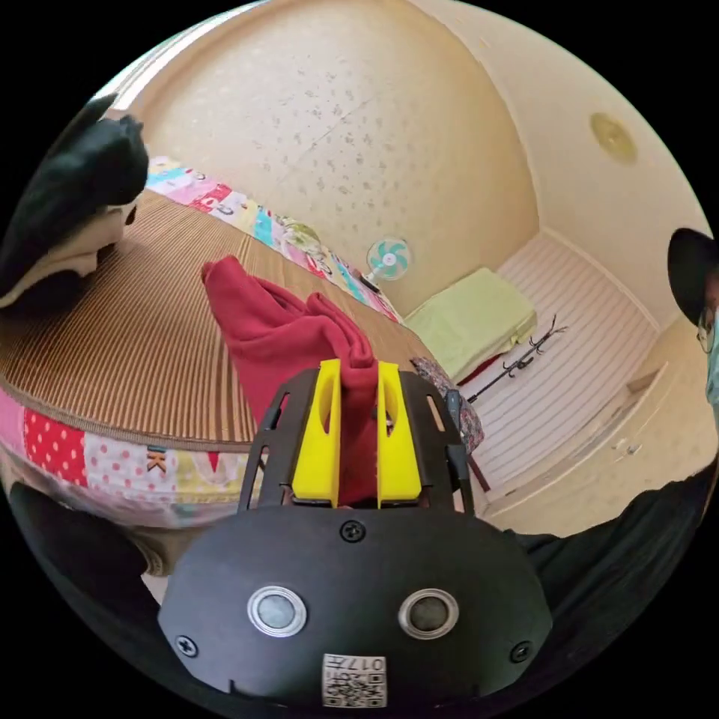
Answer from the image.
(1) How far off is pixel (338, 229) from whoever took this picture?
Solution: 1.45 m
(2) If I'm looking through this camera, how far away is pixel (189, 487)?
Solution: 0.15 m
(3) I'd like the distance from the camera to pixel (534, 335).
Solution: 1.91 m
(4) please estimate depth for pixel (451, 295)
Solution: 2.22 m
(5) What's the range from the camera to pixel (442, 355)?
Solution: 2.14 m
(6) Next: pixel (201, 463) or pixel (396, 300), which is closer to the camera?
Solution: pixel (201, 463)
